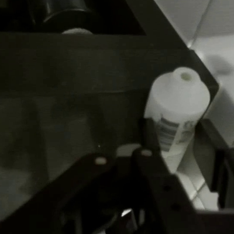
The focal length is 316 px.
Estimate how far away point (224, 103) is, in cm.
18.9
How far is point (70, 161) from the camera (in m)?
0.201
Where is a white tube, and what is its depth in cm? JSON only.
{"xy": [177, 107], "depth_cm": 15.3}
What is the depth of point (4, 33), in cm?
18.2
